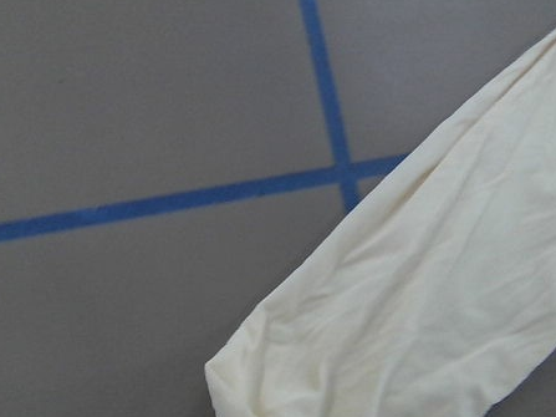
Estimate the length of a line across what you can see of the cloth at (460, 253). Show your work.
Real span ≈ 12.6 cm
Opposite edges: (385, 178), (555, 347)
Span in pixels = √((555 - 385)² + (347 - 178)²) = 240 px
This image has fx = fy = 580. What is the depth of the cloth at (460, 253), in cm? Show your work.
Distance = focal length × real span / span in pixels = 580 × 12.6 / 240 = 30.4 cm
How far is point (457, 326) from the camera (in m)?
0.300
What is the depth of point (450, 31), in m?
0.359
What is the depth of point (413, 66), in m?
0.350
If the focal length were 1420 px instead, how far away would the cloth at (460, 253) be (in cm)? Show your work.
Distance = focal length × real span / span in pixels = 1420 × 12.6 / 240 = 74.5 cm
